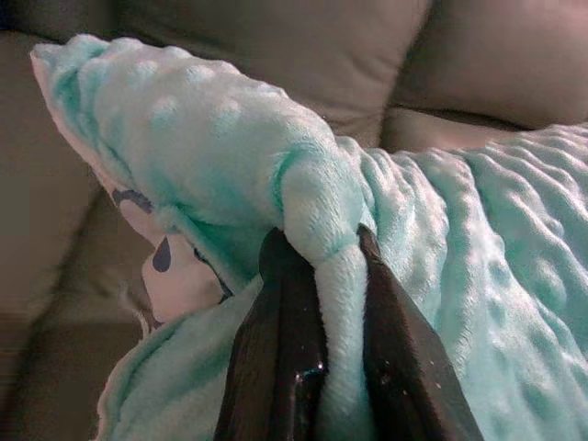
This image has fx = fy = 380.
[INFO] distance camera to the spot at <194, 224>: 11.1 centimetres
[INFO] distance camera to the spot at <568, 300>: 13.0 centimetres
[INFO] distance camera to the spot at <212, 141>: 9.7 centimetres
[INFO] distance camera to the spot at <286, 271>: 7.2 centimetres
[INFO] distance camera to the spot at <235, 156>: 9.4 centimetres
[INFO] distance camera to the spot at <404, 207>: 12.6 centimetres
